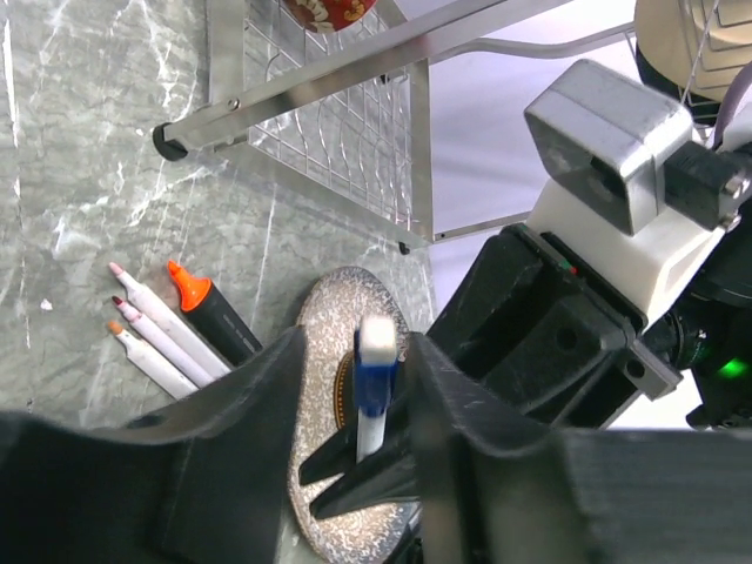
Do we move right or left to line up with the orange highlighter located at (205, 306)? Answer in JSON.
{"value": "left"}

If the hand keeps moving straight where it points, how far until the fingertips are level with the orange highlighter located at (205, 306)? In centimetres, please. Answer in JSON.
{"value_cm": 8.8}

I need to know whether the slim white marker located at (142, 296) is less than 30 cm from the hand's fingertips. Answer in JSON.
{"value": true}

